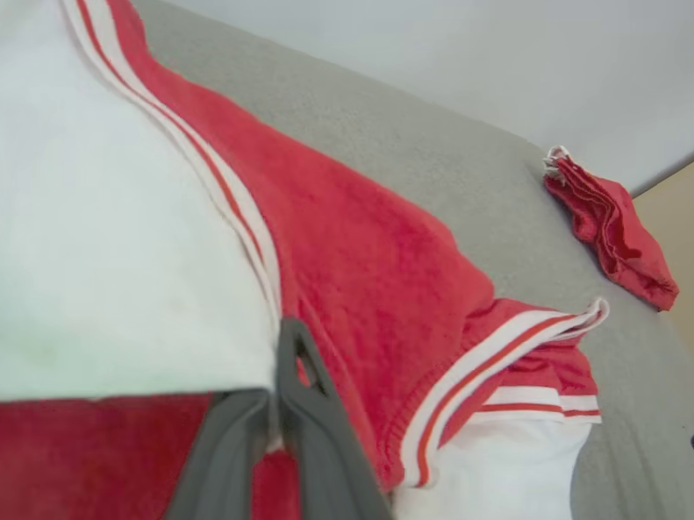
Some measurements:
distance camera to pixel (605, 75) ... 86.0 cm
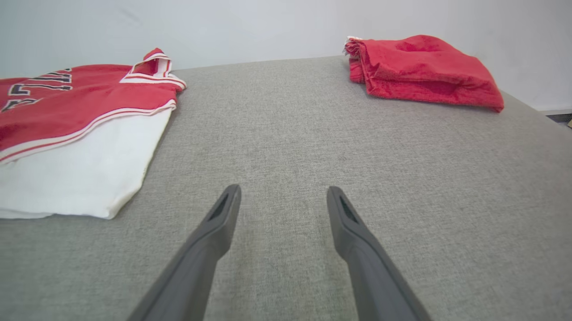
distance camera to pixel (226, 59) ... 54.1 cm
